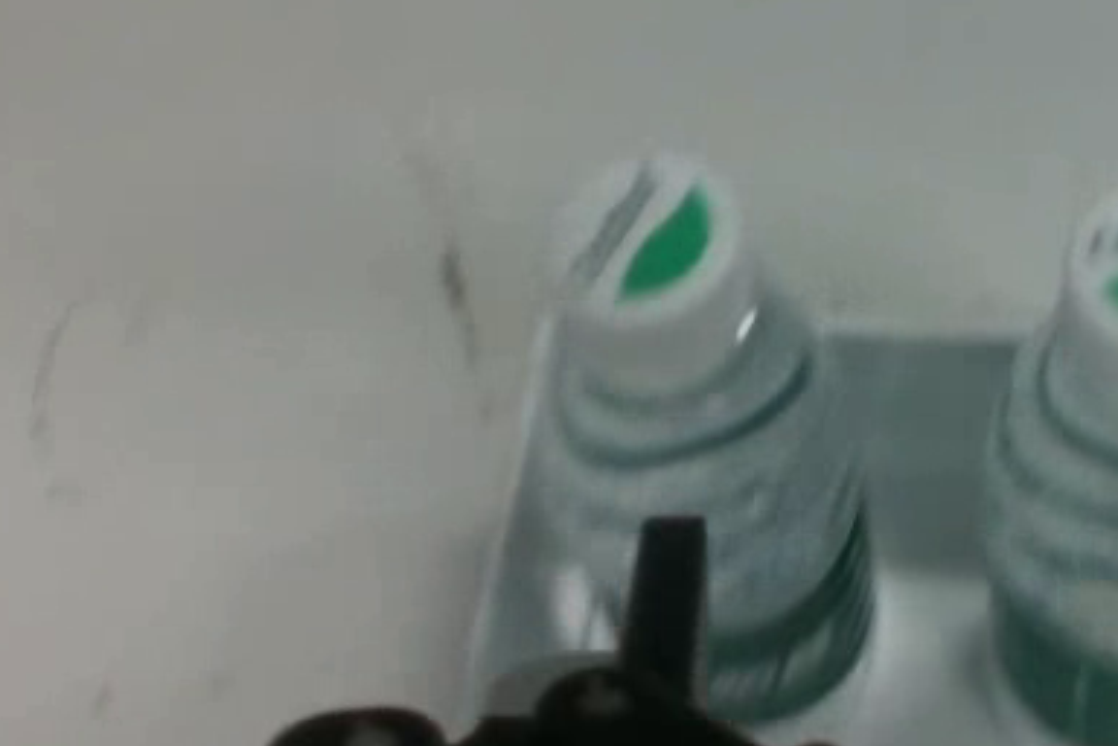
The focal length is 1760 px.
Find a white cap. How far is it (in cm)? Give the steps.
Pixel: (656, 269)
Opposite edges: (655, 155), (655, 391)
Size in the image = 391 - 155 = 236 px
True size ≈ 3.7 cm
Depth = focal length · true size / size in the image = 1760 · 3.7 / 236 = 27.6 cm
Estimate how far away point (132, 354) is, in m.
0.478
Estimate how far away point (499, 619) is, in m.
0.356
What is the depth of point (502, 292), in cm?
47.5
